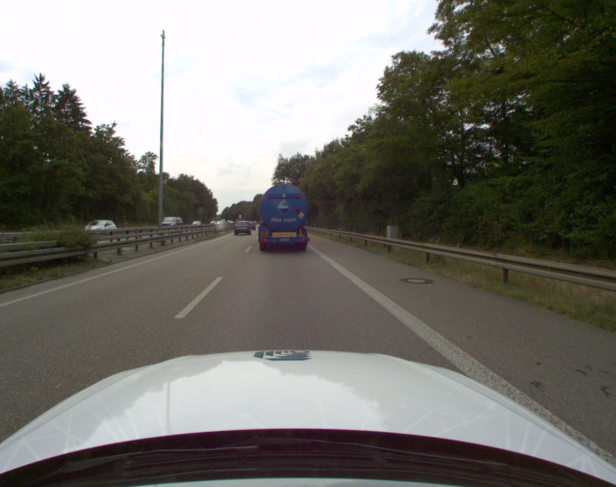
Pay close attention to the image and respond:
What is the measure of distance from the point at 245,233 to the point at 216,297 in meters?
31.5

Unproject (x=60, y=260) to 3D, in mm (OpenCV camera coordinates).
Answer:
(-8113, 542, 10590)

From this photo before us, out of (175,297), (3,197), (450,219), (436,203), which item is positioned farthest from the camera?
(3,197)

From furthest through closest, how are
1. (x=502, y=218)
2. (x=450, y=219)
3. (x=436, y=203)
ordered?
1. (x=436, y=203)
2. (x=450, y=219)
3. (x=502, y=218)

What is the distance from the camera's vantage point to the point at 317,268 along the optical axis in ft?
37.3

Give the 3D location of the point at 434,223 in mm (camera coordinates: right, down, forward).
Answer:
(6642, -1099, 19003)

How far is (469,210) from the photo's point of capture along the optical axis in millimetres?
15759

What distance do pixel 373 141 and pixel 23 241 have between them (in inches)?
656

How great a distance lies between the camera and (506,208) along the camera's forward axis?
544 inches

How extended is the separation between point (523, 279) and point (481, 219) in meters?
7.58

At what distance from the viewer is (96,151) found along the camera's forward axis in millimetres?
42724

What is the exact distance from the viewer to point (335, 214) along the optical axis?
4681 cm

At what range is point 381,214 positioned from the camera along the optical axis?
89.7ft

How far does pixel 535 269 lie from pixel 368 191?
1937 centimetres

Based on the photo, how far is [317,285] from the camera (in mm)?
8297

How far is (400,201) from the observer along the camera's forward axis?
2314 centimetres

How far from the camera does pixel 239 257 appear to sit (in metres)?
14.8

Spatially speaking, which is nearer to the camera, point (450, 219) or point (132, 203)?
point (450, 219)

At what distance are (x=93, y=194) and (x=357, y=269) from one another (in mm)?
40702

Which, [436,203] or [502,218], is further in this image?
[436,203]

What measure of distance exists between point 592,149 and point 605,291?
5.87 meters

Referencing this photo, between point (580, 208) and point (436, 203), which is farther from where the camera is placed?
point (436, 203)

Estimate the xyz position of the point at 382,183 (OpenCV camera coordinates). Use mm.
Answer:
(4926, -4051, 23642)
